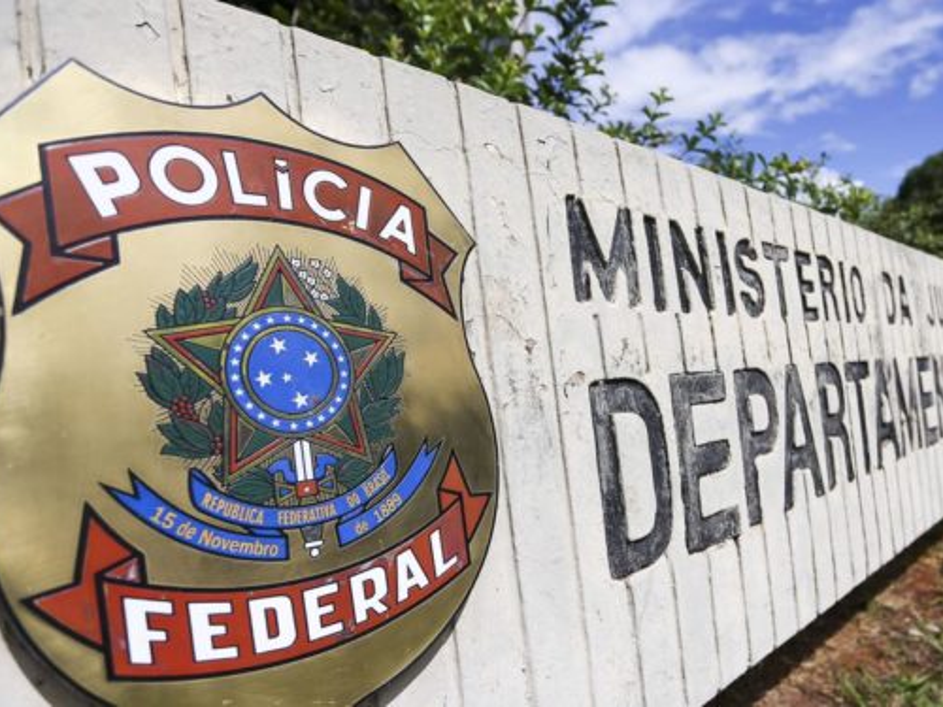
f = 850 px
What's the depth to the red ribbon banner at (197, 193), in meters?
1.194 meters, roughly.
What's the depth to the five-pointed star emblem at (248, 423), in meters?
1.203 meters, roughly.
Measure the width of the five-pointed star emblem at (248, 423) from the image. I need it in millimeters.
roughly 328 millimeters
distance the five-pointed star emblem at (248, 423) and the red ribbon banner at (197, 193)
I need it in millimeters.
The distance is about 331 millimeters.
